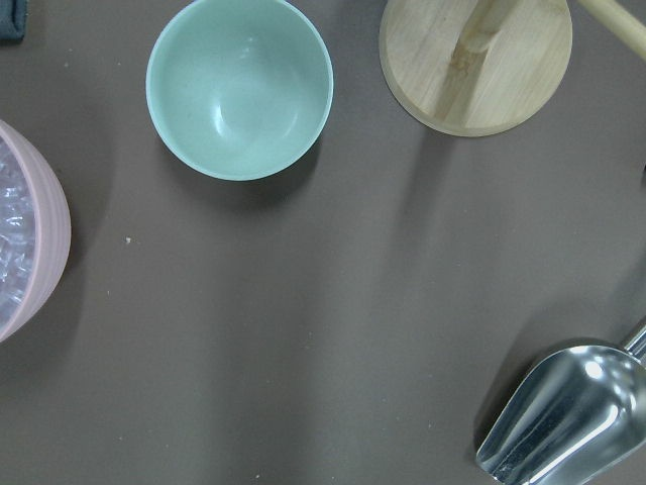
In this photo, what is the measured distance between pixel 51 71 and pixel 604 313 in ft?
1.647

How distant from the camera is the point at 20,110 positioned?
1.305 ft

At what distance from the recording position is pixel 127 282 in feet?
1.308

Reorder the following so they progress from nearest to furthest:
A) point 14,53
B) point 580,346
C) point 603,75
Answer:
point 580,346
point 603,75
point 14,53

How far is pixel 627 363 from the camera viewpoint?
1.110ft

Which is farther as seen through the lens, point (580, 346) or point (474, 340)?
point (474, 340)

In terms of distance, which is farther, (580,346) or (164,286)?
(164,286)

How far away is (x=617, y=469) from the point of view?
38.3cm

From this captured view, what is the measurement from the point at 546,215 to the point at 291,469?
0.984 ft

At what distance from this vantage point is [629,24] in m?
0.220

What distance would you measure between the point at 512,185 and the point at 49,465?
463 millimetres

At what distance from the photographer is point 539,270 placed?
38.0cm

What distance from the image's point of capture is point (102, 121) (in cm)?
39.5

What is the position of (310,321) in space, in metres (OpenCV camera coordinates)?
(-0.012, 0.068, 0.392)

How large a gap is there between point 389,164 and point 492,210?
9.2 centimetres

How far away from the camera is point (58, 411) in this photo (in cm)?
40.6

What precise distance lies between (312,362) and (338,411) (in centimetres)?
4.7

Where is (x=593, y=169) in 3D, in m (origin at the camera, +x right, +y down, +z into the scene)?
(0.216, -0.058, 0.375)

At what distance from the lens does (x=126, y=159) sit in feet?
1.295

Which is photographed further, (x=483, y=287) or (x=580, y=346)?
(x=483, y=287)

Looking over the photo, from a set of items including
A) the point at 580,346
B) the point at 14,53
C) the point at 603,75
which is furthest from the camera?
the point at 14,53

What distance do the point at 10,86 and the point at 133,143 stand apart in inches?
4.67

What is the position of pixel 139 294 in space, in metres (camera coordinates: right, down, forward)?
(-0.157, 0.046, 0.398)
